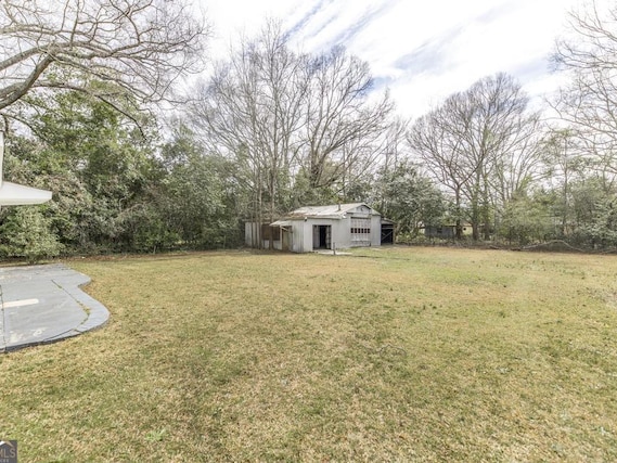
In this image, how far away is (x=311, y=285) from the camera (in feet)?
23.2

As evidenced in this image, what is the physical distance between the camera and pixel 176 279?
7.70 m

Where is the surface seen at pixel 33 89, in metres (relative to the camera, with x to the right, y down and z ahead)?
(-8.15, -4.20, 8.28)

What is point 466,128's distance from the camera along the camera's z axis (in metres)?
21.8

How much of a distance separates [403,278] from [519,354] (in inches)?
181

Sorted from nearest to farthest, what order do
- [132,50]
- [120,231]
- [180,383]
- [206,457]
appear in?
[206,457], [180,383], [132,50], [120,231]

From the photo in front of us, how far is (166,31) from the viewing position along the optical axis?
757cm

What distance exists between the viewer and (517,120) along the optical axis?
69.2ft

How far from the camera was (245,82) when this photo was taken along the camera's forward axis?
16049 mm

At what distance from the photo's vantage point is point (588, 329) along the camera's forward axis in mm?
4338

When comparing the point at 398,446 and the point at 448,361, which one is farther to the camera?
the point at 448,361

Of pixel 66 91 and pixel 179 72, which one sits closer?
pixel 179 72

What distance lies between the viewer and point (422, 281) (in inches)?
300

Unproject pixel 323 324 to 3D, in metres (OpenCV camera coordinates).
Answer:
(0.22, 1.39, 4.39)

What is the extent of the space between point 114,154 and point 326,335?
13.3 meters

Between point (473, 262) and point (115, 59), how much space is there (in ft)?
43.8

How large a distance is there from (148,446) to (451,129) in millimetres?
25283

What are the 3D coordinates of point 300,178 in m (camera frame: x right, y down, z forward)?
(-0.57, -3.67, 20.23)

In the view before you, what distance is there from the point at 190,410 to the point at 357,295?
14.1 ft

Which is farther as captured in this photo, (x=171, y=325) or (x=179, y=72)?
(x=179, y=72)

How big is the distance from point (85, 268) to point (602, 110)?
20333 millimetres

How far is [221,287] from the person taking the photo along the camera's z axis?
6.75 m

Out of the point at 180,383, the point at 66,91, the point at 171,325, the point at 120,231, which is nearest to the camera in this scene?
the point at 180,383
